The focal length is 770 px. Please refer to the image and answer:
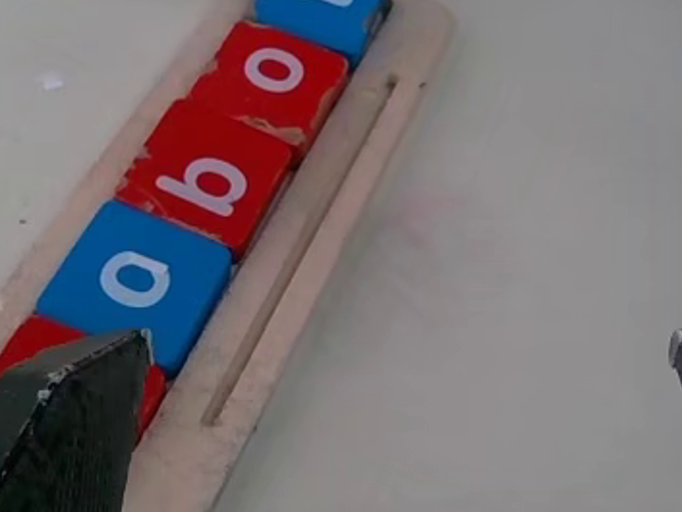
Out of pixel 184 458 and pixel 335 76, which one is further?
pixel 335 76

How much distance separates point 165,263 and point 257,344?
27 millimetres

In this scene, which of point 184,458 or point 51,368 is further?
point 184,458

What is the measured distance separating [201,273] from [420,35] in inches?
4.10

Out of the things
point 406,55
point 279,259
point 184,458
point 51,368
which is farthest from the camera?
point 406,55

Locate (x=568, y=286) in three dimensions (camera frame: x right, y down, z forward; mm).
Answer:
(56, 8, 189)

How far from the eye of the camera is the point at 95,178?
186mm

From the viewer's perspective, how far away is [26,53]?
0.204 m

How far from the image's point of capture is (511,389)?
6.79 inches

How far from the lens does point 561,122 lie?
21.6 cm

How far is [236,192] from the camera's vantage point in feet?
0.579

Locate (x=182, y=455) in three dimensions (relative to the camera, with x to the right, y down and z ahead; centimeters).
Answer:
(-3.2, 4.0, 15.1)

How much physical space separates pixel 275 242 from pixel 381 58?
0.228ft

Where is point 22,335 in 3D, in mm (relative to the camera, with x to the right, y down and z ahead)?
(-64, 16, 153)

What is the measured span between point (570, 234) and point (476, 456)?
0.218ft

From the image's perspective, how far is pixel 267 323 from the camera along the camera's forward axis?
16.9 centimetres

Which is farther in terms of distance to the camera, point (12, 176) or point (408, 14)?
point (408, 14)

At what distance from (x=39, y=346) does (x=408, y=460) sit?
0.079m

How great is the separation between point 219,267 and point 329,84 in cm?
6.0

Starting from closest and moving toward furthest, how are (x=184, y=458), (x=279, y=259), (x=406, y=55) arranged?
(x=184, y=458) < (x=279, y=259) < (x=406, y=55)

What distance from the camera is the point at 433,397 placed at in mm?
169

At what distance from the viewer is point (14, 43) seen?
0.675 ft

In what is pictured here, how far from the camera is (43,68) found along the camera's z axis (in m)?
0.203
